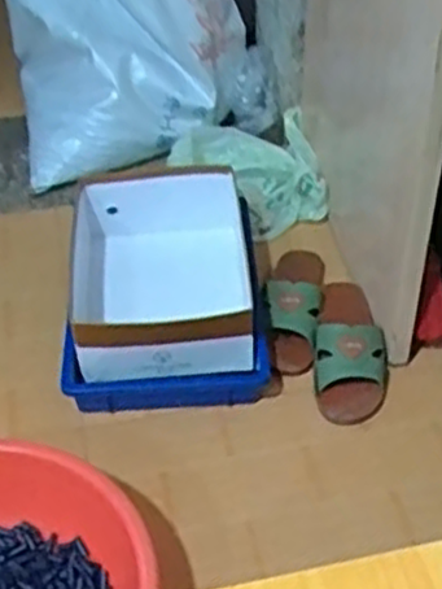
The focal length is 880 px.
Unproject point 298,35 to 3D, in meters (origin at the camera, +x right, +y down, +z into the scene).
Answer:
(0.117, -0.388, 1.318)

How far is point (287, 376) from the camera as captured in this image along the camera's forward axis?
1082mm

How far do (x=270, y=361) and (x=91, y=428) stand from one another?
0.23m

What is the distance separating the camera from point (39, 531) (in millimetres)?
916

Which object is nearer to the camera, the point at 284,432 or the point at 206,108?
the point at 284,432

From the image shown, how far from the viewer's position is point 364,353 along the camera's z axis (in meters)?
1.07

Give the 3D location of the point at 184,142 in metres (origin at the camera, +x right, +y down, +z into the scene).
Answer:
(-0.055, -0.232, 1.345)

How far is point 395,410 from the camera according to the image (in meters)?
1.07

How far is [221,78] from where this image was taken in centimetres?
135.6

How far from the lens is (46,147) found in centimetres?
131.4

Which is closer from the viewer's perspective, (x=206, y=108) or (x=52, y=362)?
(x=52, y=362)

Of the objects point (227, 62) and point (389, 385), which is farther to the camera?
point (227, 62)

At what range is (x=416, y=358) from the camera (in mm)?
1105

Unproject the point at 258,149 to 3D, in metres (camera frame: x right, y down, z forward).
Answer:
(0.059, -0.225, 1.374)

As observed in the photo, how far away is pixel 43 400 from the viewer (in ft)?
3.45

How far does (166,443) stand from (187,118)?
550mm

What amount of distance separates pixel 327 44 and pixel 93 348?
0.57m

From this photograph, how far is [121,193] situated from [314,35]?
379 millimetres

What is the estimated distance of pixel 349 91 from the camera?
1.24 m

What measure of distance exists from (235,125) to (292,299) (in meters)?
0.40

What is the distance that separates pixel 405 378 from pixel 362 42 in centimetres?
42.6
